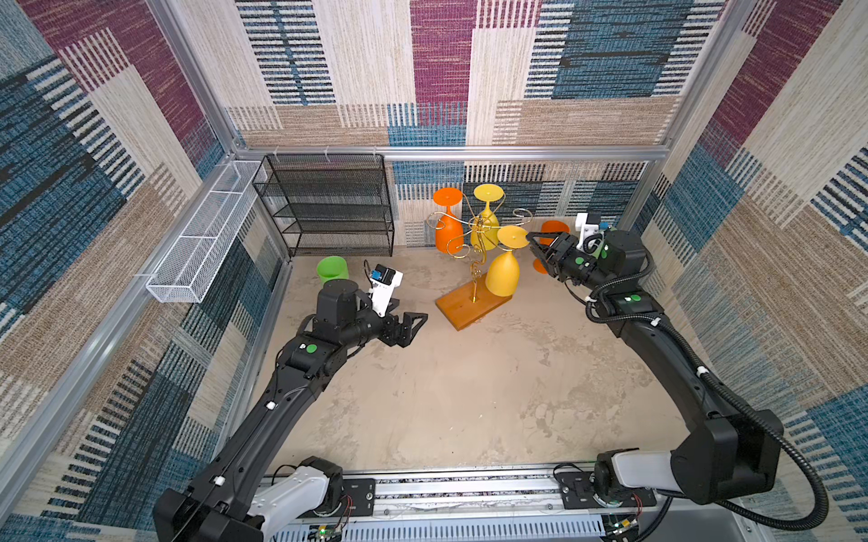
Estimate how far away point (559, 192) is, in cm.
112.8
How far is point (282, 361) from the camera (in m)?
0.507
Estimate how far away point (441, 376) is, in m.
0.937
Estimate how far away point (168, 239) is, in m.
0.711
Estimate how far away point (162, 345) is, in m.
0.704
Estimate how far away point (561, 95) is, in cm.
88.1
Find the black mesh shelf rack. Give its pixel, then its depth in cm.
(324, 205), 113.0 cm
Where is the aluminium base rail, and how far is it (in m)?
(510, 506), 0.739 m
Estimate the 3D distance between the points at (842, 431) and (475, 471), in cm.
66.2
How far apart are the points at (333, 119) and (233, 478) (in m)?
0.827
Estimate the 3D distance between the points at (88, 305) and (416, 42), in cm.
80.5
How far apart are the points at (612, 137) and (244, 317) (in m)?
1.183
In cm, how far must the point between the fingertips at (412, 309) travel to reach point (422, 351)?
27.9
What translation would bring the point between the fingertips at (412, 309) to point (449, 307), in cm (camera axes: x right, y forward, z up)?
9.1, 32.0, -1.9
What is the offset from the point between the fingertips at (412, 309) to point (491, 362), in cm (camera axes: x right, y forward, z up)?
20.5, 22.3, -16.5
